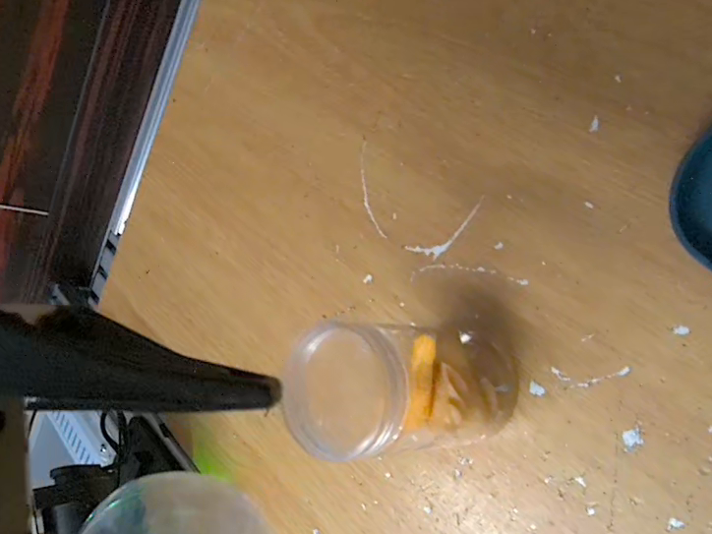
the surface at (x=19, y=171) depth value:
63.0 cm
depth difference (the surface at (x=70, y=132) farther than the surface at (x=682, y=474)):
29.3 cm
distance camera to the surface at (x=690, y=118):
38.3 cm
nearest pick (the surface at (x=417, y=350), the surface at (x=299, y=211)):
The surface at (x=417, y=350)
